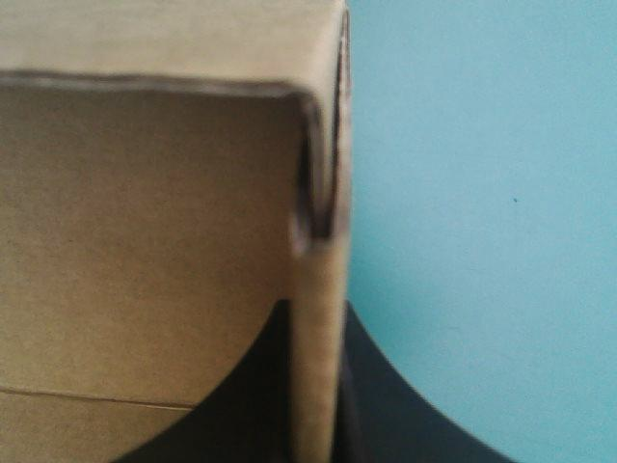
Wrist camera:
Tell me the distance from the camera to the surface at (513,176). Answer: about 220mm
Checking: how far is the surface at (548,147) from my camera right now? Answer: about 220mm
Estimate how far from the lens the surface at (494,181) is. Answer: about 220mm
